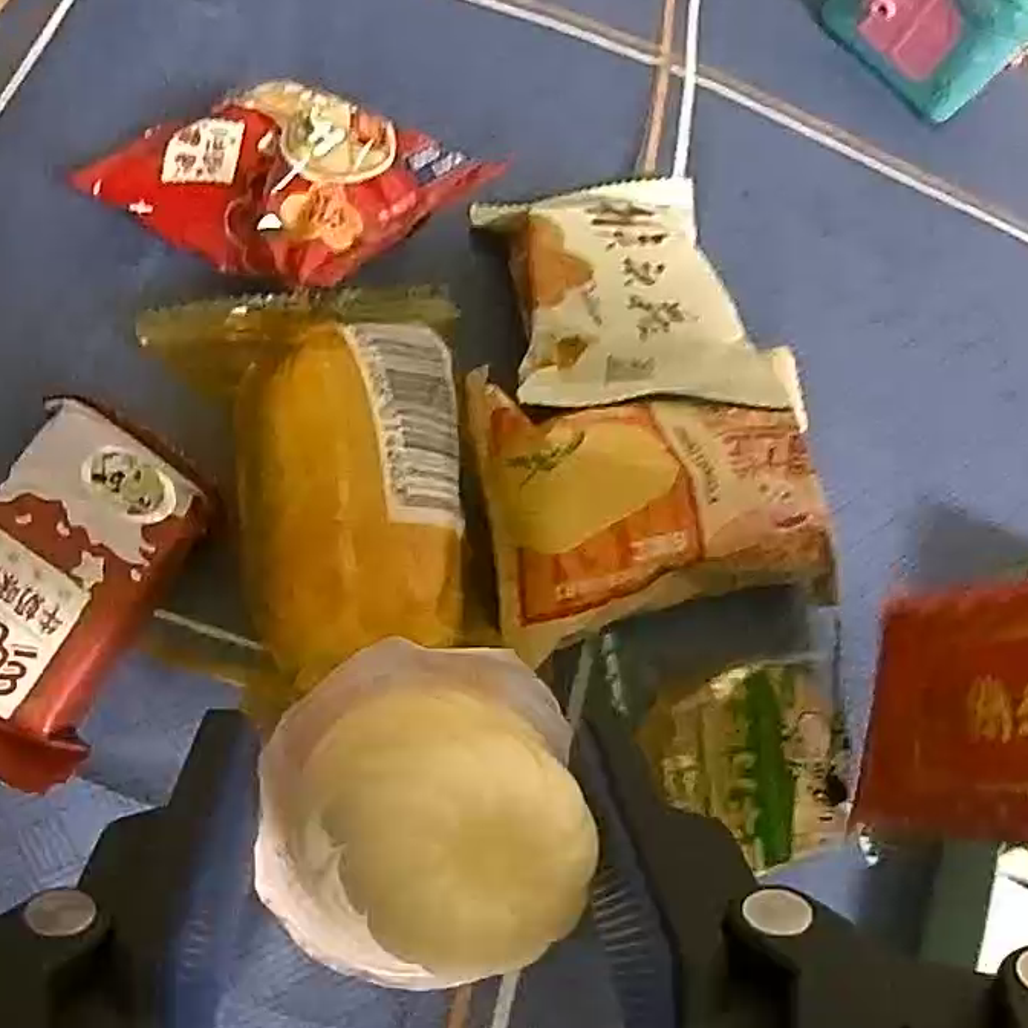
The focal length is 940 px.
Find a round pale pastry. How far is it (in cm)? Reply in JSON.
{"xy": [456, 831], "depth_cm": 8.7}
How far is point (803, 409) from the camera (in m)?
0.25
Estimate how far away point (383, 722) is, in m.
0.10
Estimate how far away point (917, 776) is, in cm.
17.8
